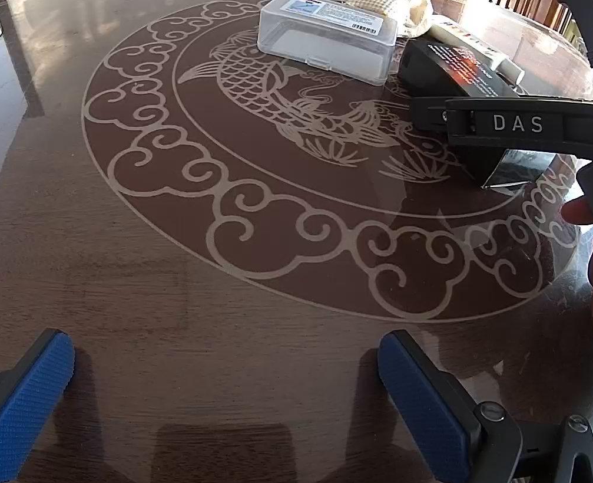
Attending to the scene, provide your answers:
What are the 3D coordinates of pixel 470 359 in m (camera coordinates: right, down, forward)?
(0.069, 0.045, 0.125)

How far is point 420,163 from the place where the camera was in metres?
0.180

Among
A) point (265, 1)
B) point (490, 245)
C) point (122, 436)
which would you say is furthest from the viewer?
point (265, 1)

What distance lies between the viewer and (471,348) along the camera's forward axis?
0.127 metres

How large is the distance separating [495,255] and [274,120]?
0.129 meters

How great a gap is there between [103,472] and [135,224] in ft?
0.307

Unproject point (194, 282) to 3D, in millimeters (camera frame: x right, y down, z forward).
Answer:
(-36, 15, 124)

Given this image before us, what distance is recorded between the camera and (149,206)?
0.454 ft

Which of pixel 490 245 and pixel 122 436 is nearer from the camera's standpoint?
pixel 122 436

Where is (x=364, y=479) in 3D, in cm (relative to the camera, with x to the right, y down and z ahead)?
(2.5, 7.4, 9.6)

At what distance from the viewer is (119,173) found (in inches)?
5.72

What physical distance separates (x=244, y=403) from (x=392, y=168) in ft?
0.418

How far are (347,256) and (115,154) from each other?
115mm

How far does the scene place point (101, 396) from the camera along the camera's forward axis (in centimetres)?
9.5

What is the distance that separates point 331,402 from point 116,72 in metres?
0.218

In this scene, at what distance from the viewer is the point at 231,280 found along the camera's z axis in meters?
0.127

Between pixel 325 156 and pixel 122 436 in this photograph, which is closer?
pixel 122 436

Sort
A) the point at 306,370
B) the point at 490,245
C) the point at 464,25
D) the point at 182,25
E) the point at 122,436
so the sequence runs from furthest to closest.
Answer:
the point at 464,25
the point at 182,25
the point at 490,245
the point at 306,370
the point at 122,436

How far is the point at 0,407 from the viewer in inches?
2.18

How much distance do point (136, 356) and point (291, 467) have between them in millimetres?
61

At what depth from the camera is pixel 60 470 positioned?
3.07 inches

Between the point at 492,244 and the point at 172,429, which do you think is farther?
the point at 492,244

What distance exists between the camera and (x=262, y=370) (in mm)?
111
